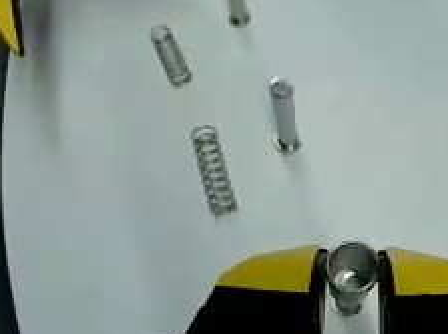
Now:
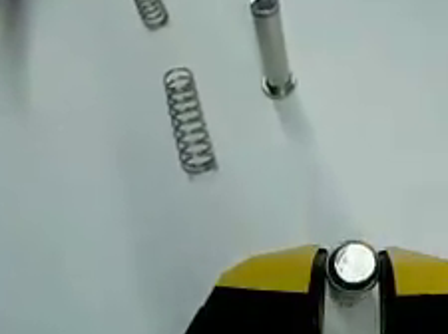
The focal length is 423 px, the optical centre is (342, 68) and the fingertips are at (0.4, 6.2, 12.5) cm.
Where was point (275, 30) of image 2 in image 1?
[288, 107]
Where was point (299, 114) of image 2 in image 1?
[304, 166]
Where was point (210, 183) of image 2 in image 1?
[232, 223]
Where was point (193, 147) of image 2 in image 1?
[219, 193]
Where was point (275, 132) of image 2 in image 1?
[285, 180]
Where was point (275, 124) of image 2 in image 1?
[285, 174]
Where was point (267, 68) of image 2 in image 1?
[279, 129]
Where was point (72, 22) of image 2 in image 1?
[101, 72]
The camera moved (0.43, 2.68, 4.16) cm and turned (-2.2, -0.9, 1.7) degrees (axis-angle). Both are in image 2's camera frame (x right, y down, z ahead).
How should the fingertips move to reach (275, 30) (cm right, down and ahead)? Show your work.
In image 1: (288, 107)
Lens distortion: small
Without the rotation = (288, 107) rotated by (2.2, 0.9, -1.7) degrees = (296, 92)
Parallax in y = 92 - 30 = 62 px
Pixels from centre = 92 - 68 = 24 px
Depth = (focal length * move down - pixels from centre * move ahead) / parallax = (423 * 2.68 - 24 * 4.16) / 62 = (1133.64 - 99.84) / 62 = 1033.8 / 62 = 16.7 cm
Right of the camera = (x - centre x) * depth / focal length = (275 - 342) * 16.7 / 423 = -2.6 cm
Down from the camera = (y - centre y) * depth / focal length = (30 - 68) * 16.7 / 423 = -1.5 cm
Offset = (right, down, depth) - fingertips = (-2.6, -1.5, 16.7) - (0.4, 6.2, 12.5) = (-3.0, -7.7, 4.2) cm
Is that point where the fingertips would close? no
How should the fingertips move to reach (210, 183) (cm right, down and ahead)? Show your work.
In image 1: (232, 223)
Lens distortion: large, but it mostly cancels out here
Without the rotation = (232, 223) rotated by (2.2, 0.9, -1.7) degrees = (245, 207)
Parallax in x = 245 - 210 = 35 px
Pixels from centre = 245 - 342 = -97 px
Depth = (focal length * move right - pixels from centre * move ahead) / parallax = (423 * 0.43 - (-97) * 4.16) / 35 = (181.89 - (-403.52)) / 35 = 585.41 / 35 = 16.7 cm
Right of the camera ~ -5.6 cm
Down from the camera ~ 4.9 cm
Offset = (right, down, depth) - fingertips = (-5.6, 4.9, 16.7) - (0.4, 6.2, 12.5) = (-6.0, -1.3, 4.2) cm
Is that point where the fingertips would close? no
